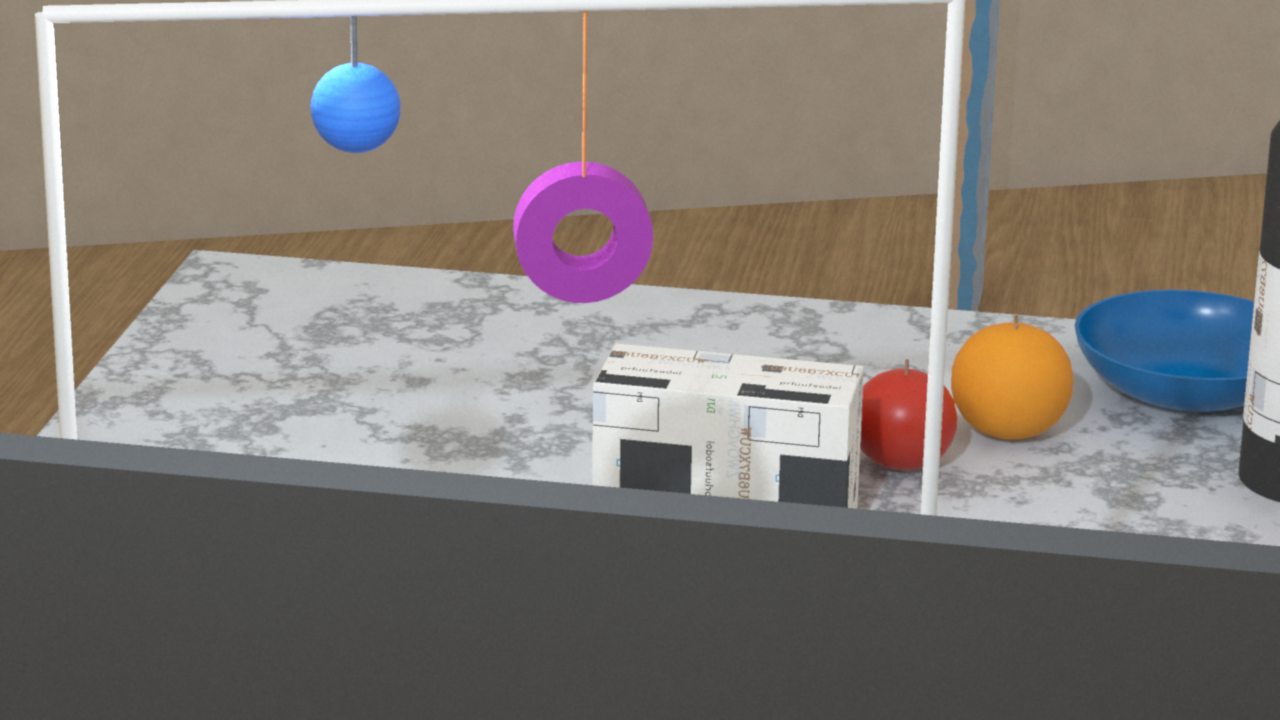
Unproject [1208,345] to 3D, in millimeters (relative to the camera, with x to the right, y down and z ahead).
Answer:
(400, -10, 2286)

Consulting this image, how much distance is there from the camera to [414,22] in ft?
16.16

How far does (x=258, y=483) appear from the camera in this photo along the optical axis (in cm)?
107.5

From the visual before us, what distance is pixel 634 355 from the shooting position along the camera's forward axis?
6.638 ft

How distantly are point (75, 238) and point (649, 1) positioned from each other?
3.51 metres

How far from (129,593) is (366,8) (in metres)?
0.49

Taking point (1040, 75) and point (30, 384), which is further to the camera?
point (1040, 75)

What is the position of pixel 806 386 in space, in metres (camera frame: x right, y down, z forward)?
(0.102, 0.016, 1.983)

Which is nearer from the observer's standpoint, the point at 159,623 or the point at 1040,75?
the point at 159,623

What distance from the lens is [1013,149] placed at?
5221mm

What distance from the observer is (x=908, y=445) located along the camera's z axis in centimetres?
208.1

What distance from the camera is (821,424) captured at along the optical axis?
1.96 m

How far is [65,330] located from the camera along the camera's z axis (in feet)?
5.16

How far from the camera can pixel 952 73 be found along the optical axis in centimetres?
157.7

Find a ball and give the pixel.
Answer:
(355,108)

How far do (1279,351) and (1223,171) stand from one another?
3.33 metres

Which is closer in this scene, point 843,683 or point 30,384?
point 843,683

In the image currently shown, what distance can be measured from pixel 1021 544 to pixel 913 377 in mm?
1057
